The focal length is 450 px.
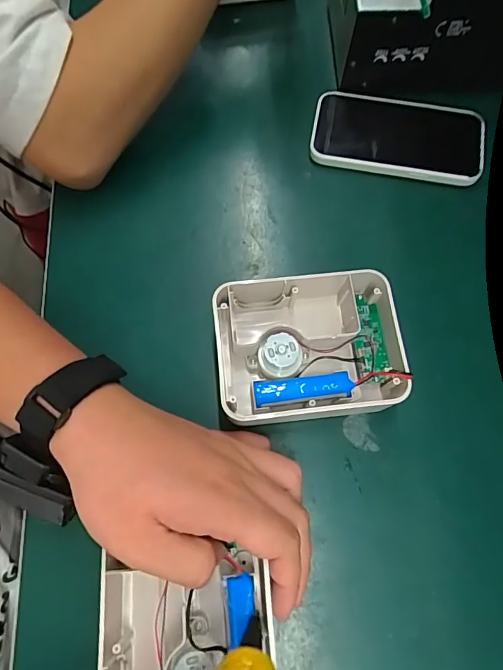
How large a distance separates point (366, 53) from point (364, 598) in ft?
1.387

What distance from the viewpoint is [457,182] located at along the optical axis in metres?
0.386

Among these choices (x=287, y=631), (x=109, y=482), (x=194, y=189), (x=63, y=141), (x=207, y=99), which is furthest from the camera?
(x=207, y=99)

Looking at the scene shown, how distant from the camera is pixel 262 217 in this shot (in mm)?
385

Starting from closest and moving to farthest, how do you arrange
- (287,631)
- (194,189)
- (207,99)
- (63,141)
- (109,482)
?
(109,482), (287,631), (63,141), (194,189), (207,99)

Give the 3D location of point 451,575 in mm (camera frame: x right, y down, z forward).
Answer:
(133, 160, 300)

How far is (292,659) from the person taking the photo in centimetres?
28.3

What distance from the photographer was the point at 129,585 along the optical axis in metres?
0.291

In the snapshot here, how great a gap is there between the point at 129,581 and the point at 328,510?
0.458 ft

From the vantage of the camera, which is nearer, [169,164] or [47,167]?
[47,167]

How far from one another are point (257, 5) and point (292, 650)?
0.569m

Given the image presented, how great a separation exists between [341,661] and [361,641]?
17 mm

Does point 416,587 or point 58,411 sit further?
point 416,587

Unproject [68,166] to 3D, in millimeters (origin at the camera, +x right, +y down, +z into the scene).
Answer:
(-143, -131, 350)

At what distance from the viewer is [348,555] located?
0.305 m

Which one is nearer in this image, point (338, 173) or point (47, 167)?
point (47, 167)

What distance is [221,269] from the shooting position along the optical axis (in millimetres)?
368

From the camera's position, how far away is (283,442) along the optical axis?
325 mm

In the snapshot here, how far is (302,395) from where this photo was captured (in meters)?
0.308

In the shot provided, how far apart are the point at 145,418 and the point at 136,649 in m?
0.147

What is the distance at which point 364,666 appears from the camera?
28.3 centimetres

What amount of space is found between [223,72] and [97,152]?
7.00 inches

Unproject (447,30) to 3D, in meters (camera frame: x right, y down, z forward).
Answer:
(0.158, -0.246, 0.362)
